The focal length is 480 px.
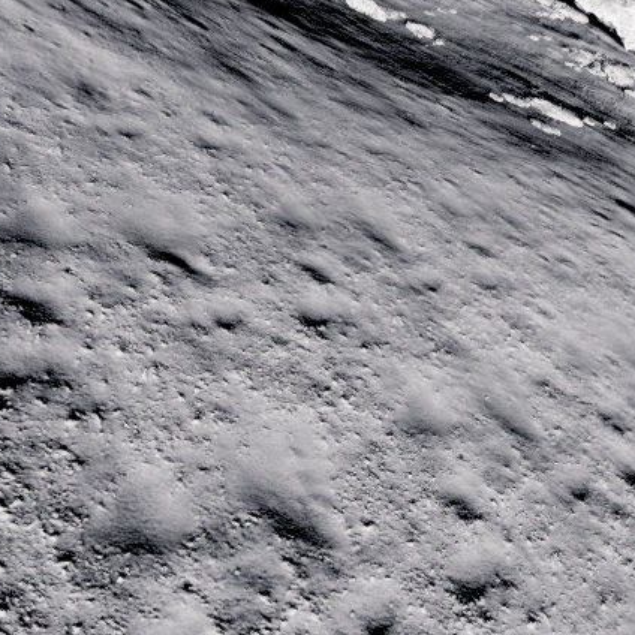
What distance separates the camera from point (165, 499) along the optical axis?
4749mm

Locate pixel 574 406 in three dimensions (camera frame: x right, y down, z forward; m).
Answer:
(4.43, 1.60, 8.48)

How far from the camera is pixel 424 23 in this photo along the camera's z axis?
24.8m

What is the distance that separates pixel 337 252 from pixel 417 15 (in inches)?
865

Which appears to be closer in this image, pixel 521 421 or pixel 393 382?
pixel 393 382

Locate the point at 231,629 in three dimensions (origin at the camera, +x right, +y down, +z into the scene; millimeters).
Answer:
(-832, 3012, 4244)

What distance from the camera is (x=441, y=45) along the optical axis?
73.0 ft

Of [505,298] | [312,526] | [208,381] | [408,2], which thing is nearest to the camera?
[312,526]

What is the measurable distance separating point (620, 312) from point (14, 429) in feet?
38.2

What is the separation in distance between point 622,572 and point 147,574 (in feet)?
21.4

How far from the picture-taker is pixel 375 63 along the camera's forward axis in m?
16.2

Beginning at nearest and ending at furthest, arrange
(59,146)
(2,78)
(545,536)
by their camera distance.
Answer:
1. (545,536)
2. (59,146)
3. (2,78)

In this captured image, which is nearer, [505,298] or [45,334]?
[45,334]

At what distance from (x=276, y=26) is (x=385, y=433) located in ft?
43.8

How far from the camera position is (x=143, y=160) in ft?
26.4

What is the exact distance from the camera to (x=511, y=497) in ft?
22.0

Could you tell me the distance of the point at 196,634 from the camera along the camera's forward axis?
4104mm

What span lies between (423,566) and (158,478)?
3278 mm

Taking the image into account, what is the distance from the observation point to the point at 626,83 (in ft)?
91.0

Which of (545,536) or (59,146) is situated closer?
(545,536)

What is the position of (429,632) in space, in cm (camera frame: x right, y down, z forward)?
(123, 350, 501)

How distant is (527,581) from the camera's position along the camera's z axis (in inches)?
234

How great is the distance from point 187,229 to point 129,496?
420 centimetres
